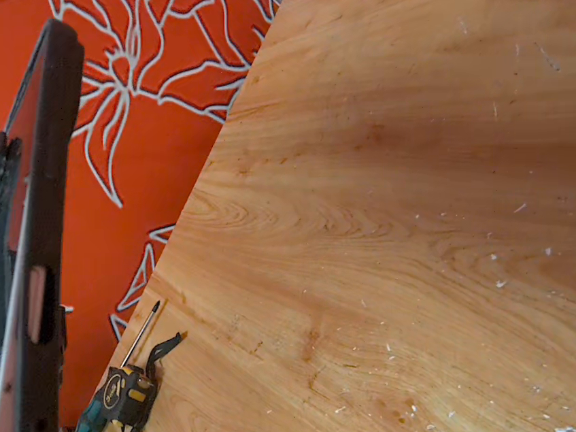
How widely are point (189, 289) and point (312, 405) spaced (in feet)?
0.779

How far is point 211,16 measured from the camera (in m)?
0.712

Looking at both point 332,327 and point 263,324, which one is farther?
point 263,324

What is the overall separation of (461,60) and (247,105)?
0.966 ft

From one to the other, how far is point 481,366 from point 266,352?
6.76 inches

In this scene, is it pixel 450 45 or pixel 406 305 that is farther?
pixel 450 45

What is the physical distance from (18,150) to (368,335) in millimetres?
281

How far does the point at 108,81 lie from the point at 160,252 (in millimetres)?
252

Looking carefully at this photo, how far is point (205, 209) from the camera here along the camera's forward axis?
605 millimetres

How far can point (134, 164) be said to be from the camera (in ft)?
2.156

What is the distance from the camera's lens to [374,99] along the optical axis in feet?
1.557

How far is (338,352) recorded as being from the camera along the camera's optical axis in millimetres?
364

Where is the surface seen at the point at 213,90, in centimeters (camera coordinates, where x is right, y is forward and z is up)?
(-12.0, 72.7, 18.2)

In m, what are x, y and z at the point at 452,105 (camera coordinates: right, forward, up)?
(0.116, 0.409, 0.076)

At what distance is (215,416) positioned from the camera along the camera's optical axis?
1.363 feet

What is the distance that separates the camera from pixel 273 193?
516mm

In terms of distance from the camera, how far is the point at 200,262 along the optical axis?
1.808ft

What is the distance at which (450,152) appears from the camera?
0.388 m

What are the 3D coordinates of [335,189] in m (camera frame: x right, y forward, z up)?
(0.037, 0.452, 0.021)

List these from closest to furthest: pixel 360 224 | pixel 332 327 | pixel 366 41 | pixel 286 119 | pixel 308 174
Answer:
pixel 332 327 → pixel 360 224 → pixel 308 174 → pixel 366 41 → pixel 286 119

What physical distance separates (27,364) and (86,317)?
1.995 feet

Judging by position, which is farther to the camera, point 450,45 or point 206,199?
point 206,199

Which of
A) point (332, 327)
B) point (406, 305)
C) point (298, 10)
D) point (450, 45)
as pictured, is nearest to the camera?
point (406, 305)
